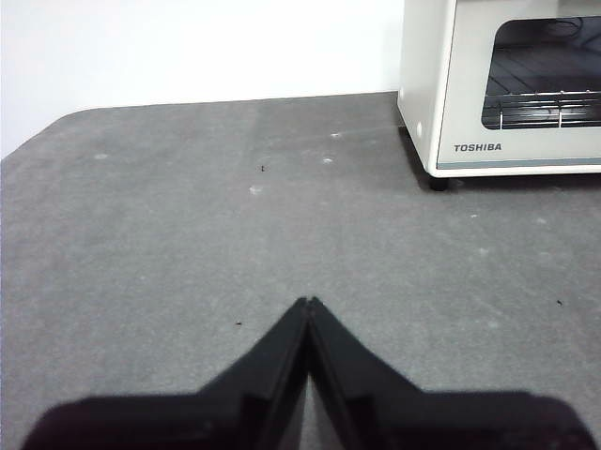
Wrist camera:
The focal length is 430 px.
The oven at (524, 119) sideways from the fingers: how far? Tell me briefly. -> Just about 18.5cm to the right.
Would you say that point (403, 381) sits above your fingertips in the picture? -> No.
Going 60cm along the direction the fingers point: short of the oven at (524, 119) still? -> no
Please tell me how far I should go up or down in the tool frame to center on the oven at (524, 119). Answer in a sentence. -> It's 2.8cm up.
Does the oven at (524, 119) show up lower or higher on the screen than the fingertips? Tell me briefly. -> In the picture, the oven at (524, 119) appears higher than the fingertips.
